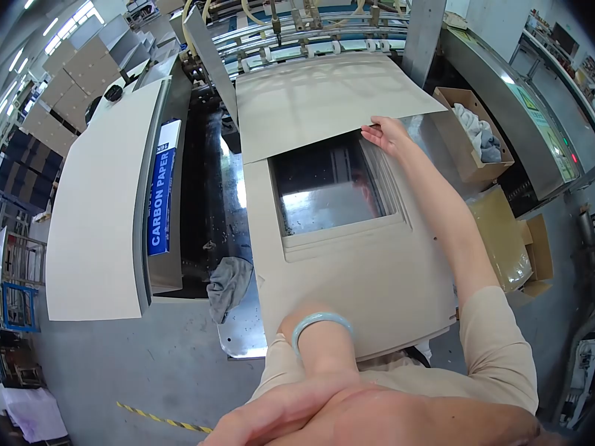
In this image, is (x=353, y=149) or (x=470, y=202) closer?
(x=470, y=202)

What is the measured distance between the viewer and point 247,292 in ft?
1.620

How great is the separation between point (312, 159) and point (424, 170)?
372 millimetres

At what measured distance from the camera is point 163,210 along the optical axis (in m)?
0.293

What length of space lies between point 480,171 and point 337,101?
0.427m

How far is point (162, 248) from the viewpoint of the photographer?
27.3 cm

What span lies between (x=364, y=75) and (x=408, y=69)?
176mm

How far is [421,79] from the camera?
19.55 inches

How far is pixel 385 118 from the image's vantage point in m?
0.401

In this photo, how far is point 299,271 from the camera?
389 mm

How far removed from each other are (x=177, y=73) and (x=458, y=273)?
82.3 centimetres

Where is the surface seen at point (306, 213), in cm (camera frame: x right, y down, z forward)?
(2.2, -2.3, 53.6)

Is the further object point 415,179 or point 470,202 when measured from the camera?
point 470,202

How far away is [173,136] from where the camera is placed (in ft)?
1.132

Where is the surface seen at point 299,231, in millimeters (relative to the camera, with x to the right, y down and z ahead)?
(5, 18, 516)

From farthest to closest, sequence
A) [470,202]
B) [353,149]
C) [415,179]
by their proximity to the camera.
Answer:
[353,149] → [470,202] → [415,179]

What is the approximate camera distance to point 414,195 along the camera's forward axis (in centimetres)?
38.3

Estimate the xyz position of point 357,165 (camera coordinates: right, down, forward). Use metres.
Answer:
(0.177, -0.169, 0.641)

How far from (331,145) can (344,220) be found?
22.8 cm

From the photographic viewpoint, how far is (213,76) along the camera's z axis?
1.246ft

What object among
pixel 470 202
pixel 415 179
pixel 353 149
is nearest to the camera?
pixel 415 179

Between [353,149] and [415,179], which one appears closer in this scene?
[415,179]

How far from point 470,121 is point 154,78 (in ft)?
2.822
